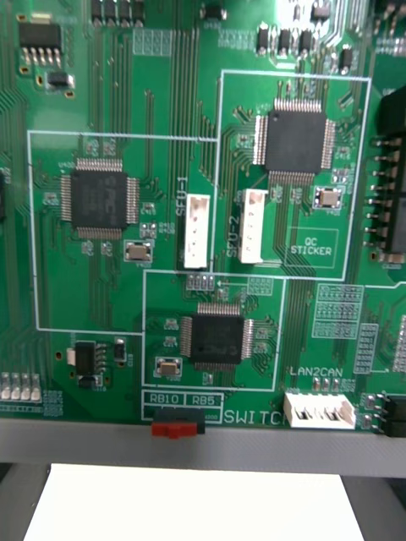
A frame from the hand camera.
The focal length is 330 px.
<question>Longest side of the small white connector near (338,412) — how long (centimetres)? Digits only.</question>
<answer>1.3</answer>
<question>Camera-to-small white connector near (338,412) range (centimetres)? Digits only.</question>
<answer>6.5</answer>
<question>What's the range from the camera to the board (centimetres)? Digits only.</question>
<answer>5.9</answer>
